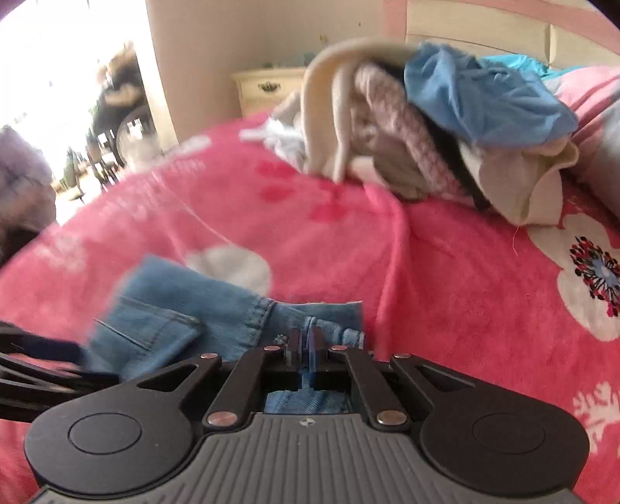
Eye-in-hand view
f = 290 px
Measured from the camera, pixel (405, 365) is 8.2 cm away.
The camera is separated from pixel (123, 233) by 33.2 cm.
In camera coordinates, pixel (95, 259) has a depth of 30.0 cm.
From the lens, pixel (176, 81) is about 115.5 cm away.
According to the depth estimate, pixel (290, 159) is 41.0 cm from the camera.
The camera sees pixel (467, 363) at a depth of 16.7 cm.
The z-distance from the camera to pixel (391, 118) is 27.3 cm.
